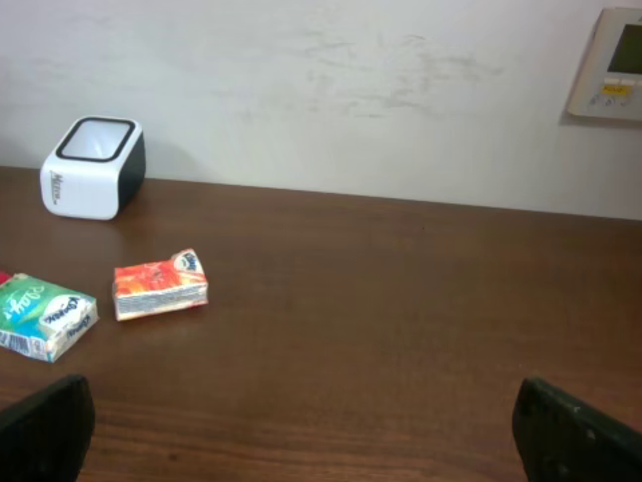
**Relative to my fingertips, how far to the side is the orange-red snack packet at (x=161, y=287) in millimeters? Roughly is fine. Write numbers in words.**
One hundred sixteen millimetres to the left

**From the fingertips, how far forward (along the gripper axis) is the orange-red snack packet at (x=161, y=287) in millimeters? Roughly is fine. Write numbers in words.**
Two hundred thirty-five millimetres

